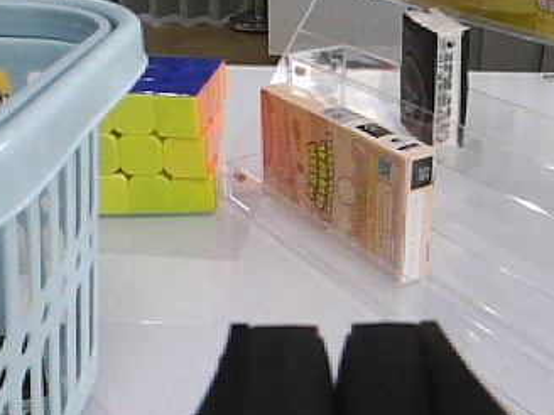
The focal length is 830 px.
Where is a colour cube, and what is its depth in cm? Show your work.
Position in the image: (161, 137)
Edges: (163, 56), (163, 211)
Apparent size = 211 - 56 = 155 px
True size ~ 11.4 cm
Depth = focal length * true size / apparent size = 830 * 11.4 / 155 = 61.0 cm
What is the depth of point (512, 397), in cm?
40.7
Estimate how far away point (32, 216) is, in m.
0.274
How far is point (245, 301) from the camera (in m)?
0.485
